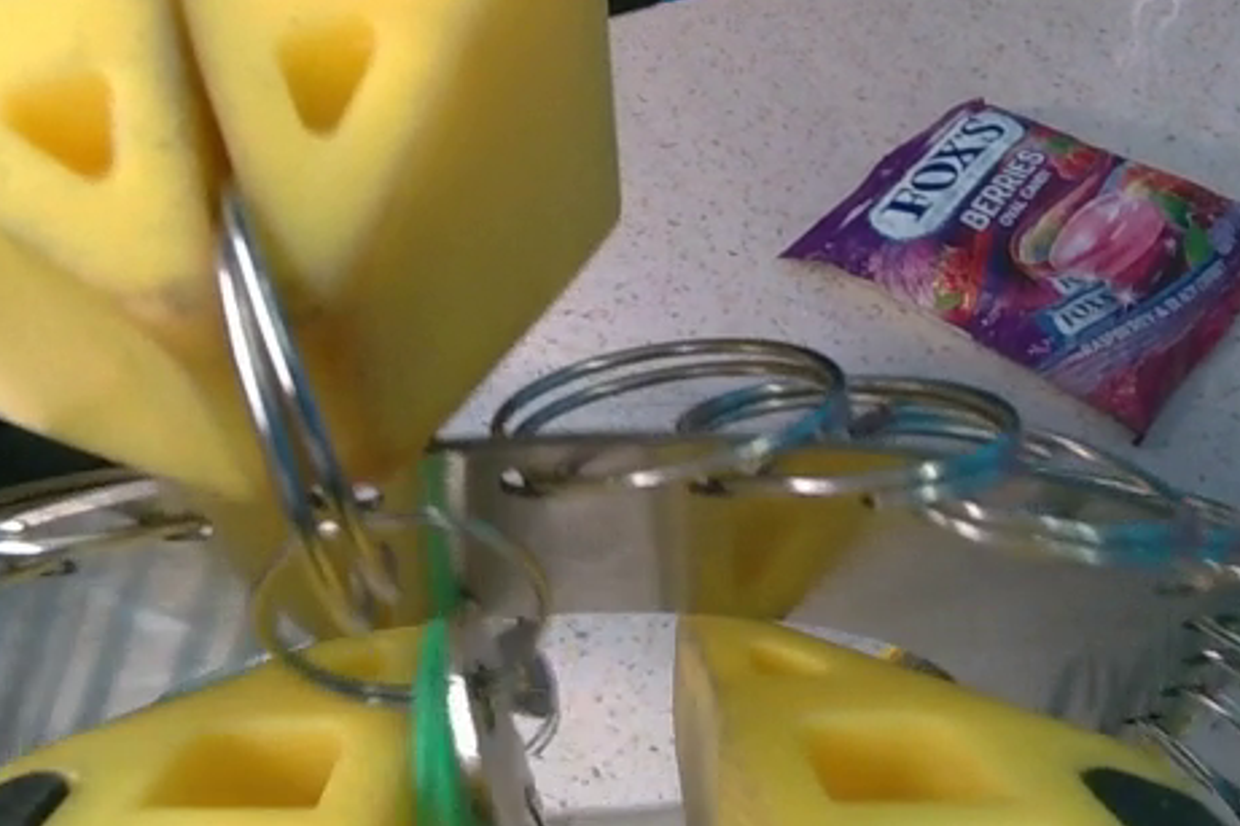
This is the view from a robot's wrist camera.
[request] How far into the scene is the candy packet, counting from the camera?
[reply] 42.3cm
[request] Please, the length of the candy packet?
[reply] 16.0cm
